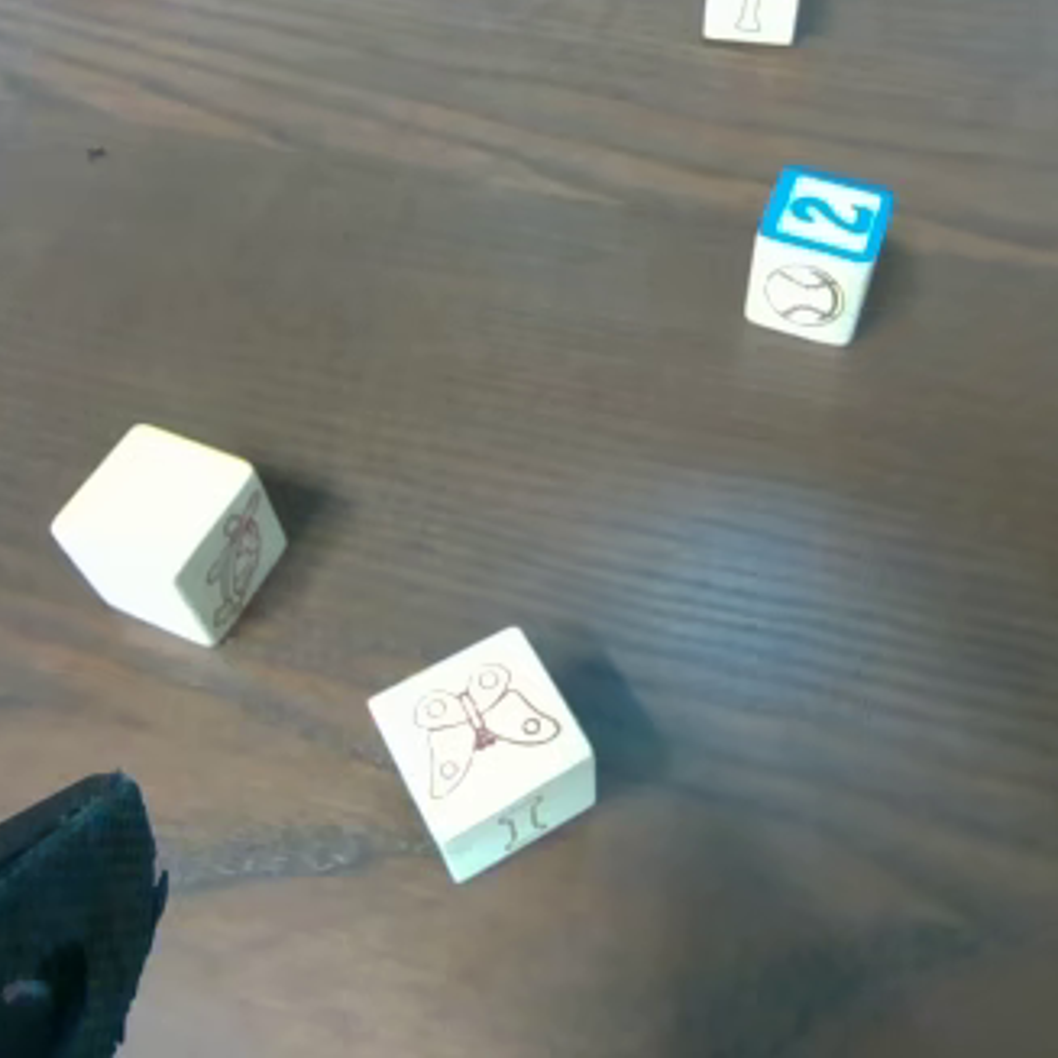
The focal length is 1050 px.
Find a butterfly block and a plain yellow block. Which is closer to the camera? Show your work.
Butterfly block: at (480, 749), depth ≈ 18.1 cm
Plain yellow block: at (173, 529), depth ≈ 20.1 cm
Depths: 18.1 < 20.1
Answer: butterfly block
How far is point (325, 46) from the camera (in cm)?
34.8
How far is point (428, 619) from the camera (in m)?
0.226
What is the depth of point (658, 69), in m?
0.346
